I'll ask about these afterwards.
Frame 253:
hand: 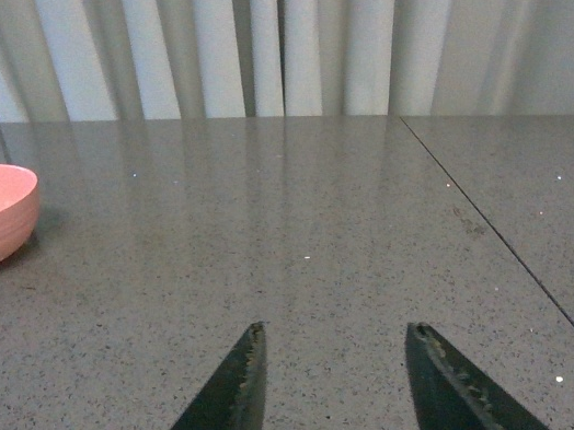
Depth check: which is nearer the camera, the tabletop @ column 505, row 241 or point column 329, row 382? It looks like point column 329, row 382 is nearer.
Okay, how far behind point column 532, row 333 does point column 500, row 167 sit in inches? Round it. 10 inches more distance.
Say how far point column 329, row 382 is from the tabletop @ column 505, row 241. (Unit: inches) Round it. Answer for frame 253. roughly 9 inches
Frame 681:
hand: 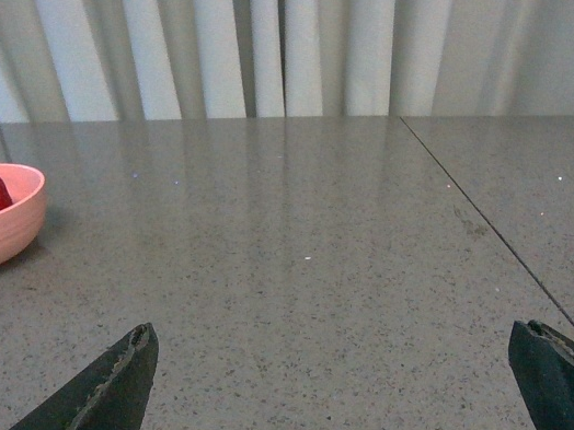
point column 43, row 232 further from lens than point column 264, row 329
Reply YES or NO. YES
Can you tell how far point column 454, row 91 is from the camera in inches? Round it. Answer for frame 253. 29 inches.
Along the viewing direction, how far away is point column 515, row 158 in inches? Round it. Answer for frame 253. Roughly 22 inches.
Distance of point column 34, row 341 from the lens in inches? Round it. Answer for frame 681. I'd say 11 inches.
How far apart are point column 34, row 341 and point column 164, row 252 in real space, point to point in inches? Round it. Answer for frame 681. Estimated: 5 inches.
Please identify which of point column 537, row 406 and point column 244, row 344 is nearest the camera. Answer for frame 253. The closer one is point column 244, row 344.
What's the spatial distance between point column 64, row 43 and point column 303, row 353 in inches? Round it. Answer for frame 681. The distance is about 25 inches.
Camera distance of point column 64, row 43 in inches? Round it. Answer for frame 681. Somewhere near 26 inches.
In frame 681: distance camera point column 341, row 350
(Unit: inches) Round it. Roughly 10 inches from the viewpoint.
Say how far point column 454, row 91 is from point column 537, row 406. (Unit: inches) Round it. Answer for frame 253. About 24 inches apart.
